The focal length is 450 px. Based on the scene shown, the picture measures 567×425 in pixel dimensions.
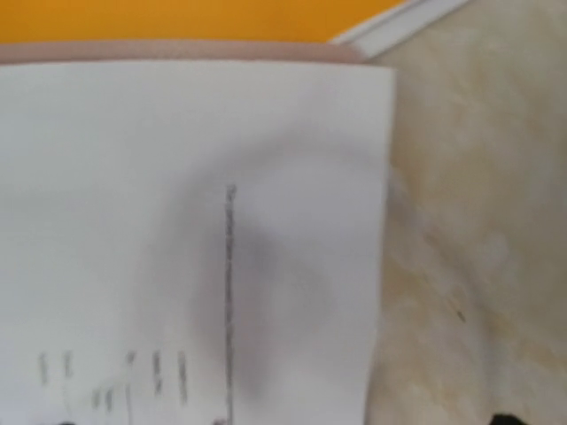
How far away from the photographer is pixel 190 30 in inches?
5.65

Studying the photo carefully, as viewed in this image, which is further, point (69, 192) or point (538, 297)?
point (538, 297)

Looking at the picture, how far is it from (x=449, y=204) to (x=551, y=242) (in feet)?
0.191

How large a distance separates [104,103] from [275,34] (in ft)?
0.203

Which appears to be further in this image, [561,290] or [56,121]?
[561,290]

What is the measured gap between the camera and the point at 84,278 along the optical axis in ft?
0.468

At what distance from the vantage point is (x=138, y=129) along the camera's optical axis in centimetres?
14.4

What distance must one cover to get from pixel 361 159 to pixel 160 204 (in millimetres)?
72

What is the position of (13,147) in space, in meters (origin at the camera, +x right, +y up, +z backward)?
(-0.088, 0.022, -0.136)

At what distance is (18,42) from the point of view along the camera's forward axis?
133 mm

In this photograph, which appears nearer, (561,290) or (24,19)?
(24,19)

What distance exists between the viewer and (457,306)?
0.570 feet

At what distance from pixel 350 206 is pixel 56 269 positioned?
0.341 ft

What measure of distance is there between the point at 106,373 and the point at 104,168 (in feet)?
0.231

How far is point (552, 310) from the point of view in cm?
18.5

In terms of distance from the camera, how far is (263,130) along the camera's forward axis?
0.153 meters

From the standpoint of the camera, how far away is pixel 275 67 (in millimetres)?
152

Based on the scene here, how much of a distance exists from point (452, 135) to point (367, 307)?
0.074 m

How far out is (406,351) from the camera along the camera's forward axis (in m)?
0.170

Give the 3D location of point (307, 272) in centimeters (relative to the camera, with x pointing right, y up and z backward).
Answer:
(1.0, -2.1, -15.9)

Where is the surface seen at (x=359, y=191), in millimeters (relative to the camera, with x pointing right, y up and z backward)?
(29, 8, -161)
